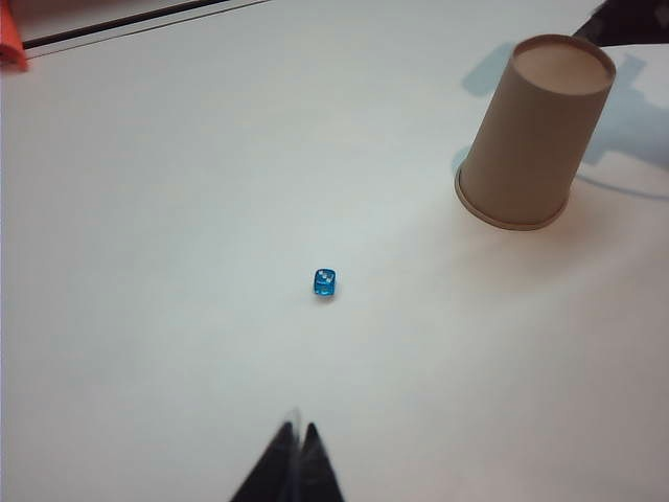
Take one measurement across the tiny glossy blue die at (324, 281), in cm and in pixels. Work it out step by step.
Actual span ≈ 1.5 cm
Edges: (324, 269), (324, 295)
Span in pixels = 295 - 269 = 26 px
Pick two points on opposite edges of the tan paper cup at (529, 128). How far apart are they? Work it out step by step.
Actual span ≈ 5.7 cm
Edges: (488, 109), (583, 153)
Span in pixels = sqrt((583 - 488)^2 + (153 - 109)^2) = 105 px
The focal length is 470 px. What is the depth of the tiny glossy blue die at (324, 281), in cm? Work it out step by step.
Distance = focal length * actual span / span in pixels = 470 * 1.5 / 26 = 27.1 cm
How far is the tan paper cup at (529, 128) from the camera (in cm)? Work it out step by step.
Distance = focal length * actual span / span in pixels = 470 * 5.7 / 105 = 25.5 cm
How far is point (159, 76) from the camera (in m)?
0.39
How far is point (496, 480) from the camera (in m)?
0.22
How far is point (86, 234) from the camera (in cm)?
29.6
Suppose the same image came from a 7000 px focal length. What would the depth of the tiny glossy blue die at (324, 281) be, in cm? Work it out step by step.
Distance = focal length * actual span / span in pixels = 7000 * 1.5 / 26 = 403.8 cm
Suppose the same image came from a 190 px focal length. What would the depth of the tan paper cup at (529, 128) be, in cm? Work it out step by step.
Distance = focal length * actual span / span in pixels = 190 * 5.7 / 105 = 10.3 cm
